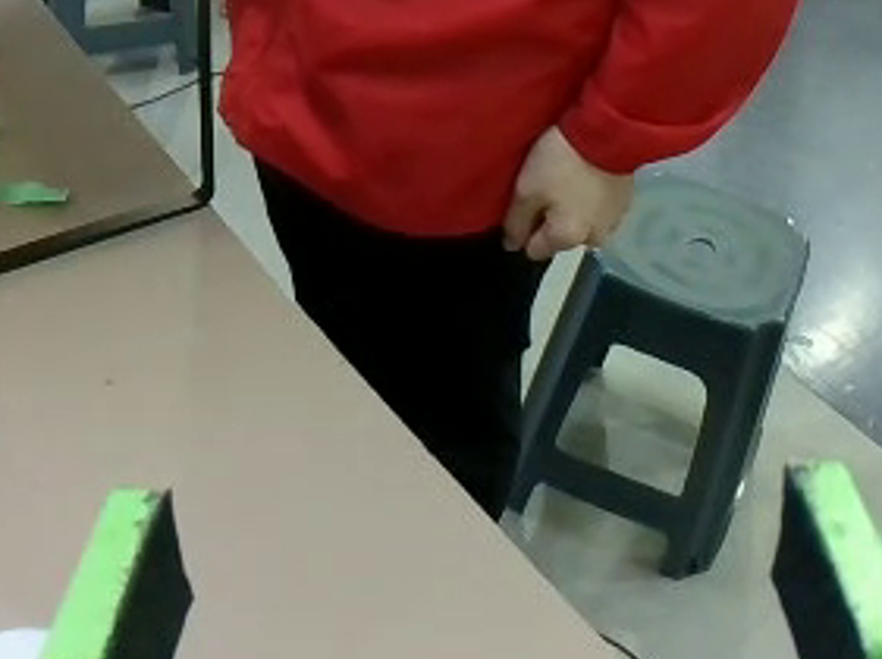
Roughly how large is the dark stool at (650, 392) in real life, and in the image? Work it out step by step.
Physical size ≈ 43.0 cm
Opposite edges: (609, 512), (719, 192)
Size in pixels = sqrt((719 - 609)^2 + (512 - 192)^2) = 338 px
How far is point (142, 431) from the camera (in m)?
0.446
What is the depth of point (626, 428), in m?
1.562
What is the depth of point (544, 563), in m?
1.383
